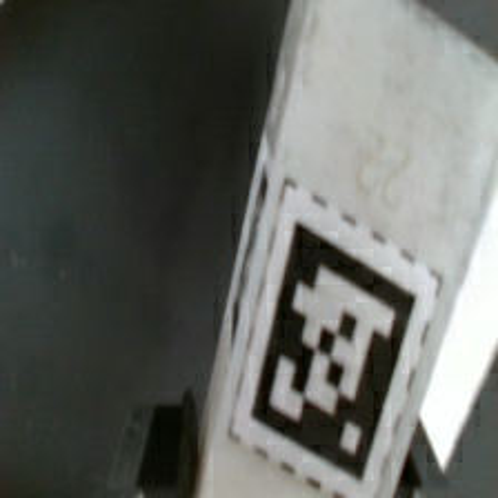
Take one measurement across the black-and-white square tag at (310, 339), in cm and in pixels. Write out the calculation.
Physical size ~ 3.0 cm
Opposite edges: (253, 325), (417, 366)
Size in the image = sqrt((417 - 253)**2 + (366 - 325)**2) = 169 px
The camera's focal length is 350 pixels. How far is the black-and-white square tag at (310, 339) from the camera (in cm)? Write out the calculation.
Depth = focal length * physical size / size in the image = 350 * 3.0 / 169 = 6.2 cm
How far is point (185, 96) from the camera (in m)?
0.115
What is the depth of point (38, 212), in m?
0.118
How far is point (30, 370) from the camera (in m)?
0.129
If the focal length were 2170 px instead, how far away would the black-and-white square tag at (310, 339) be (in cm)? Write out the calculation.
Depth = focal length * physical size / size in the image = 2170 * 3.0 / 169 = 38.5 cm
